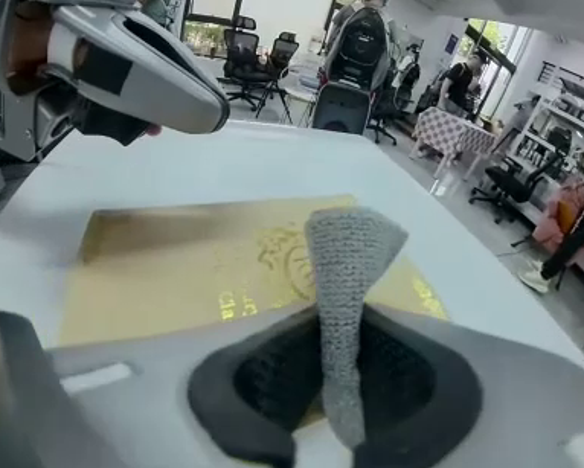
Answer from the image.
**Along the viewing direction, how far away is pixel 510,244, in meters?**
approx. 1.68 m

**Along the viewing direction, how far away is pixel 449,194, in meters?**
approx. 2.23 m

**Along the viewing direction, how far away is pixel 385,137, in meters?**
approx. 3.06 m

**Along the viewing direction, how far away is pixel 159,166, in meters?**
approx. 0.28 m

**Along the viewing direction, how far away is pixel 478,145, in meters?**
approx. 2.04 m

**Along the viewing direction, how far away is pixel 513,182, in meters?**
approx. 1.75 m

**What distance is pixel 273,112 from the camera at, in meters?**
approx. 2.89 m

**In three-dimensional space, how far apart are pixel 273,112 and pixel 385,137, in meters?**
approx. 1.72 m

